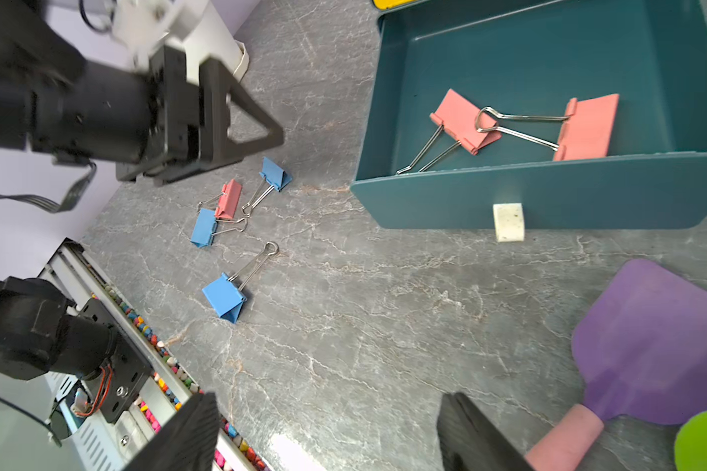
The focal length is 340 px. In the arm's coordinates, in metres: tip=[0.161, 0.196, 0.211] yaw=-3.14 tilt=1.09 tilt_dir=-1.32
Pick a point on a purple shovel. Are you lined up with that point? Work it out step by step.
Purple shovel: pixel (666, 345)
Spot straight below the gripper: (440, 443)
Error right in the picture ≈ 0.148 m
Error up in the picture ≈ 0.049 m
Picture right, in the arm's axes = (cos(yaw), sin(yaw)) = (cos(-3.14), sin(-3.14)) = (-1.000, -0.002)
Picture up, in the arm's axes = (-sin(yaw), cos(yaw)) = (0.002, -1.000)
Move = error right · picture right + error up · picture up = 0.148 · (-1.000, -0.002) + 0.049 · (0.002, -1.000) = (-0.148, -0.049) m
Goal = tip + move = (0.161, 0.196) + (-0.148, -0.049) = (0.013, 0.147) m
Length of the move = √((-0.148)² + (-0.049)²) = 0.156 m
Lined up (within 0.02 m)? 0.156 ≥ 0.02, so no
